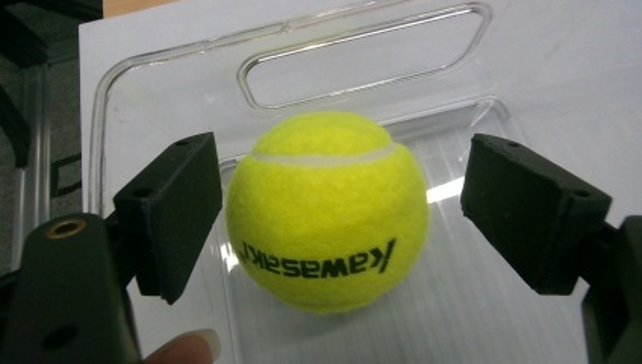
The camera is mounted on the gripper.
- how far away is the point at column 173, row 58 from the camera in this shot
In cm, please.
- About 18.6 cm.
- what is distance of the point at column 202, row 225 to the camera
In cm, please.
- About 9.0 cm.
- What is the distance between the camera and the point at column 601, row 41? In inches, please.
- About 6.8 in.
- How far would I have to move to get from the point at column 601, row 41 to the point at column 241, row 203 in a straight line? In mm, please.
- About 204 mm.
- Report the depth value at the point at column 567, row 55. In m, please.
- About 0.170 m.
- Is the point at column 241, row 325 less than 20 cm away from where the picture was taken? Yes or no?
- Yes.
